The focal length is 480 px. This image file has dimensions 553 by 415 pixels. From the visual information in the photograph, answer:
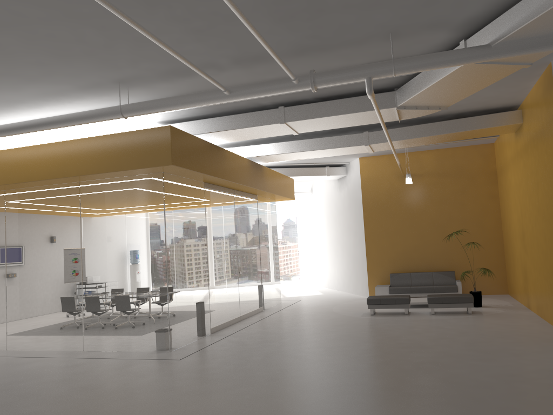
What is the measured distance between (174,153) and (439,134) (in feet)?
19.4

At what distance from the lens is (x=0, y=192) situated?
10.0m

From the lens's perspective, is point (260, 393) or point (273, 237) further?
point (273, 237)

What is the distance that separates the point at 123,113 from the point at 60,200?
10.2 ft

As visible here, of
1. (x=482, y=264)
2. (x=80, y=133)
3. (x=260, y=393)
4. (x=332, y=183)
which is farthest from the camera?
(x=332, y=183)

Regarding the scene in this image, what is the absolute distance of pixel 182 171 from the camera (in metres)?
8.96

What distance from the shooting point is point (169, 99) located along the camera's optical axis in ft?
23.9

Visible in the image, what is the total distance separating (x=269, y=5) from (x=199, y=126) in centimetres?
450

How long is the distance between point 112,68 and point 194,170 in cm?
261

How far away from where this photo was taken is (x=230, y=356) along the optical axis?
26.2ft

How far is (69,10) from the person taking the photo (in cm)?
526

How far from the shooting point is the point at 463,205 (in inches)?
571

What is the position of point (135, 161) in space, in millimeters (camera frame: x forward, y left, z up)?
(8476, 2500, 817)

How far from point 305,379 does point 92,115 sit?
17.1ft

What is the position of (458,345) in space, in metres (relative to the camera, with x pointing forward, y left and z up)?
(7.90, -3.01, -2.27)

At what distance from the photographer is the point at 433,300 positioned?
1113 centimetres

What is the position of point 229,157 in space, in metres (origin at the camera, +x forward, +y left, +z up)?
(10.72, 1.06, 1.12)

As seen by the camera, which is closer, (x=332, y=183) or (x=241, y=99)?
(x=241, y=99)

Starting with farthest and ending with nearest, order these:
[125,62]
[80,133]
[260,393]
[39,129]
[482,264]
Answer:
[482,264]
[80,133]
[39,129]
[125,62]
[260,393]

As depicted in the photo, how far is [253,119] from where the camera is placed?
30.3ft

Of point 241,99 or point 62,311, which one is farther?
point 62,311

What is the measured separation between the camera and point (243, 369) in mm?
7092

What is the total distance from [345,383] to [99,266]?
5404 mm
